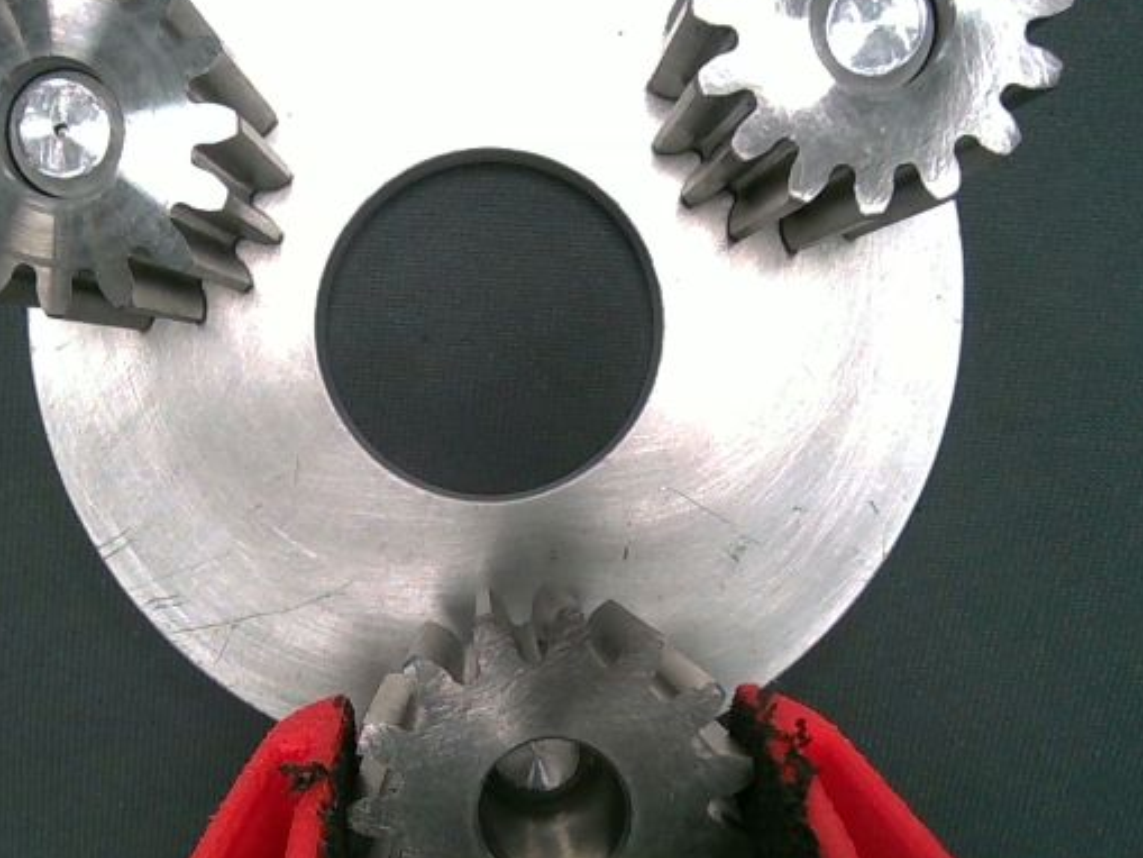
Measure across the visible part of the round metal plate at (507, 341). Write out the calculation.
Actual span: about 13.7 cm
Edges: (32, 341), (957, 341)
Apparent span = 957 - 32 = 925 px
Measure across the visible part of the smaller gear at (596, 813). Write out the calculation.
Actual span: about 3.7 cm
Edges: (362, 768), (730, 839)
Apparent span = sqrt((730 - 362)^2 + (839 - 768)^2) = 375 px
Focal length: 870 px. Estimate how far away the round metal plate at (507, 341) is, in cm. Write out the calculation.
Distance from the camera = focal length * actual span / apparent span = 870 * 13.7 / 925 = 12.9 cm
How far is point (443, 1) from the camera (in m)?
0.119
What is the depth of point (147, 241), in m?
0.099
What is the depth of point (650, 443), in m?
0.129
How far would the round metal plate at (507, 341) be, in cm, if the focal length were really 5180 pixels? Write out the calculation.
Distance from the camera = focal length * actual span / apparent span = 5180 * 13.7 / 925 = 76.7 cm
